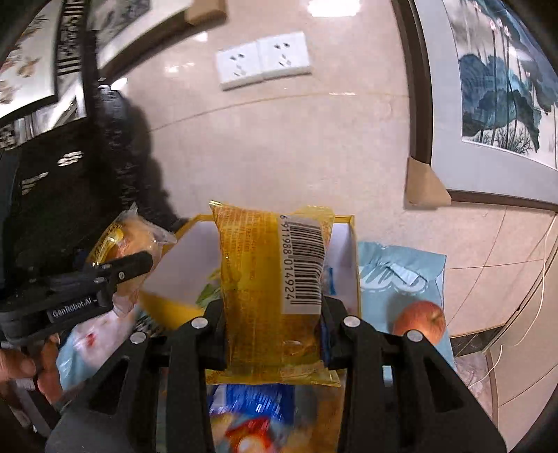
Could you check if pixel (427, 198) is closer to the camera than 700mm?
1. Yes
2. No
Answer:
1. Yes
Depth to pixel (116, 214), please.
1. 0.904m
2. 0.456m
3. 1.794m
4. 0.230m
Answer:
2. 0.456m
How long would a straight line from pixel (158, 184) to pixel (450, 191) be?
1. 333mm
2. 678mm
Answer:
2. 678mm
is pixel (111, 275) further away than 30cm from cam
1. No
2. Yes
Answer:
1. No
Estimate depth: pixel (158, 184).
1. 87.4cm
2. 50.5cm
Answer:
2. 50.5cm
